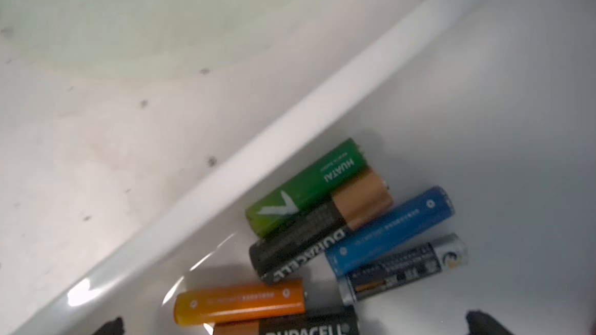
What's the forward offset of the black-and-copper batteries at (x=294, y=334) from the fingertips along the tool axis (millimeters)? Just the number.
10
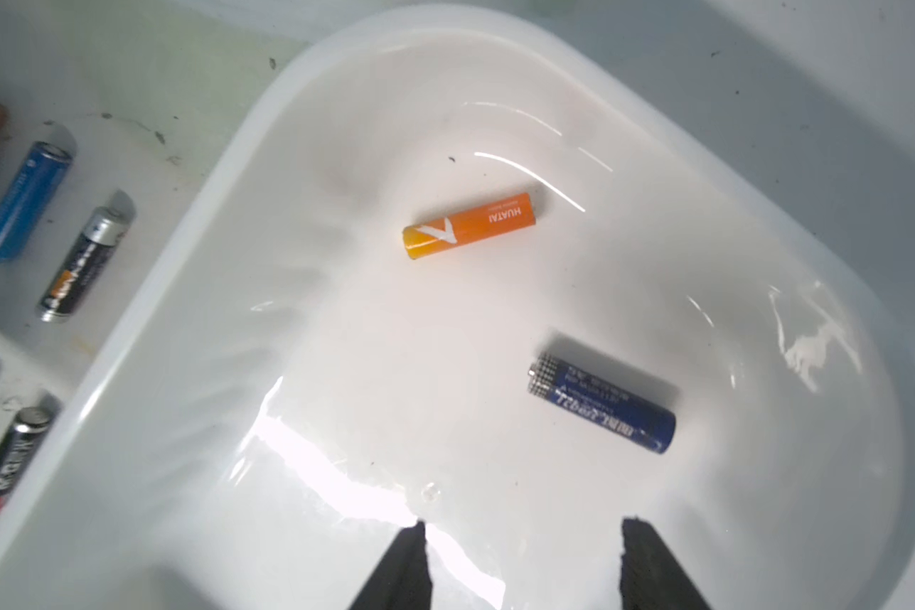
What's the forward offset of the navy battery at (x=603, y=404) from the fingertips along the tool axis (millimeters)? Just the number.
59
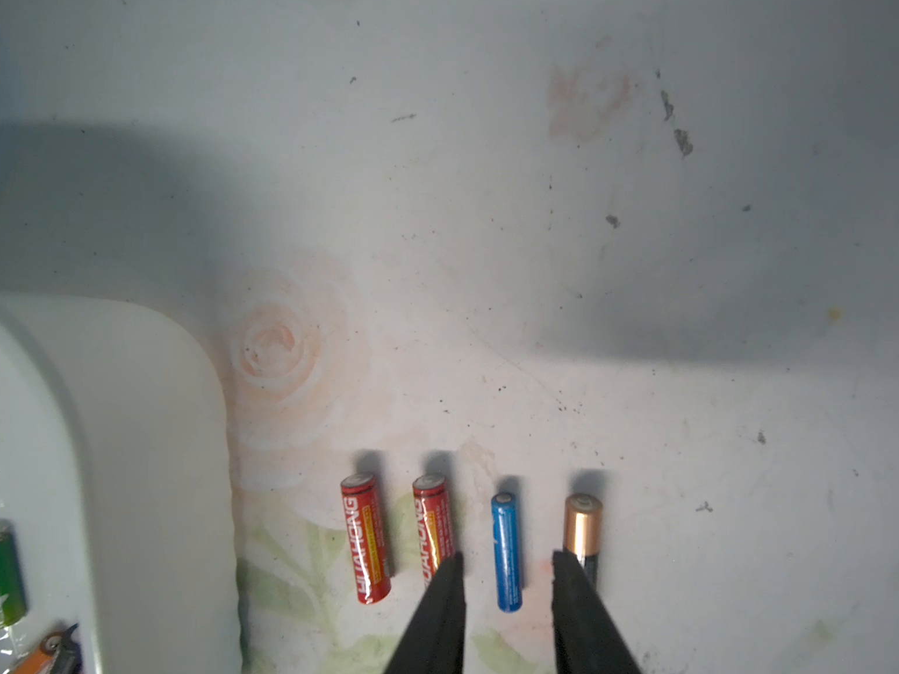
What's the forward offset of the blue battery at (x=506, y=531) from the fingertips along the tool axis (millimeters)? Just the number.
44
